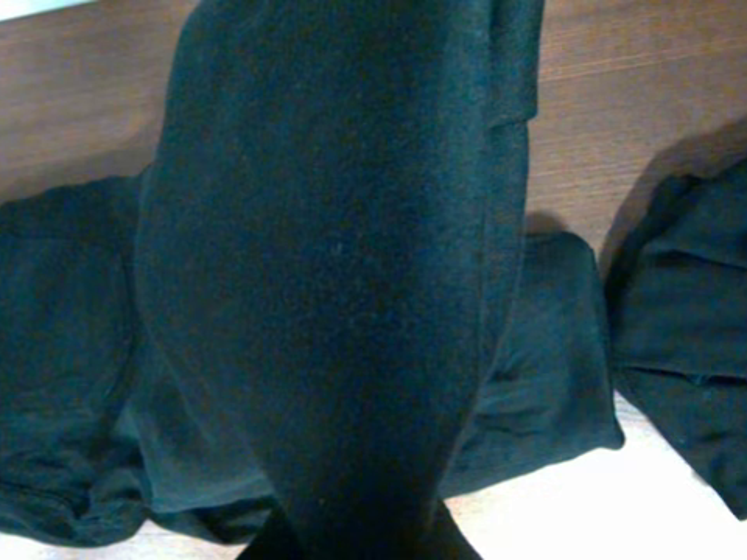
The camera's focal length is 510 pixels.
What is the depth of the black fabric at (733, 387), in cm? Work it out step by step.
True size ~ 23.4 cm
Edges: (733, 167), (733, 512)
Apparent size = 512 - 167 = 345 px
Depth = focal length * true size / apparent size = 510 * 23.4 / 345 = 34.6 cm
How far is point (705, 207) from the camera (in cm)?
33.7
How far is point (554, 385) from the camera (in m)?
0.361
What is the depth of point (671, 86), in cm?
38.8
